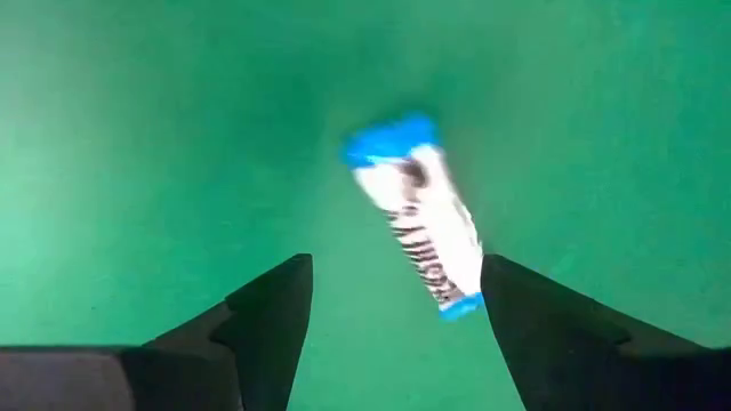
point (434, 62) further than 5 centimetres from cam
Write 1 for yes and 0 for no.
1

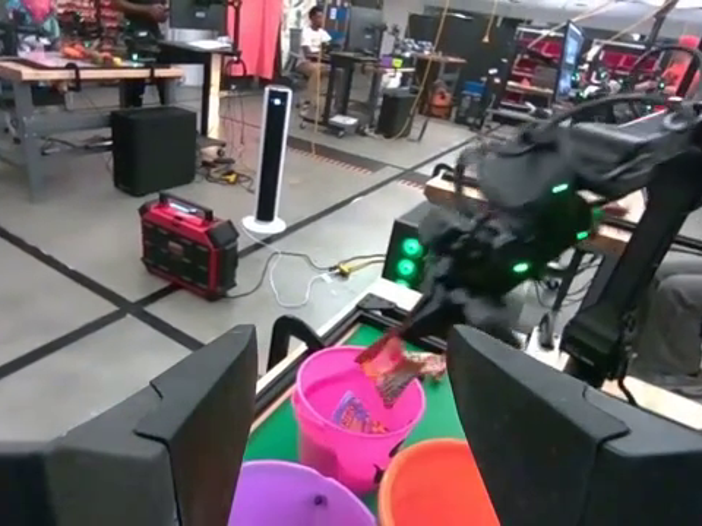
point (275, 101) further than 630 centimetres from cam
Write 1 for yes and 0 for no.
0

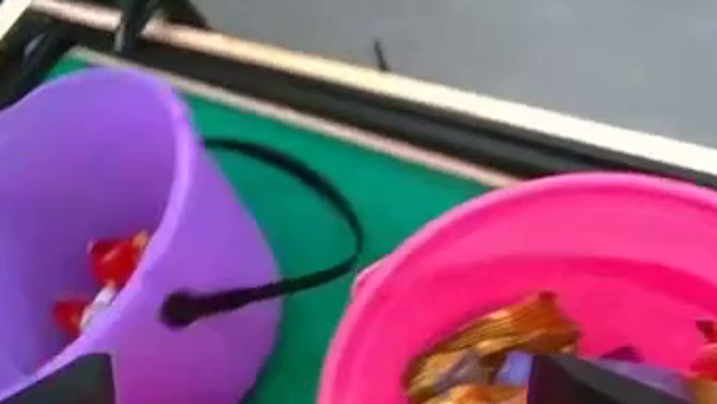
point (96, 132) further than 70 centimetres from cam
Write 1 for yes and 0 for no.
0

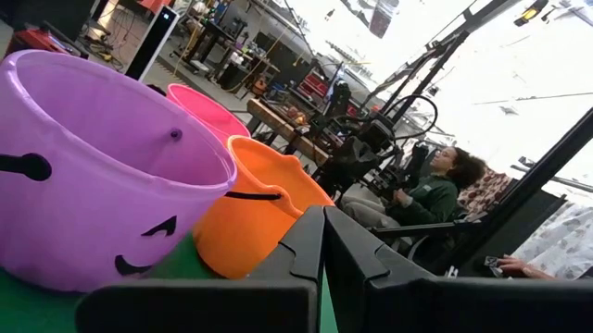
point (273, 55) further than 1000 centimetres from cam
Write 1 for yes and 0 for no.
0

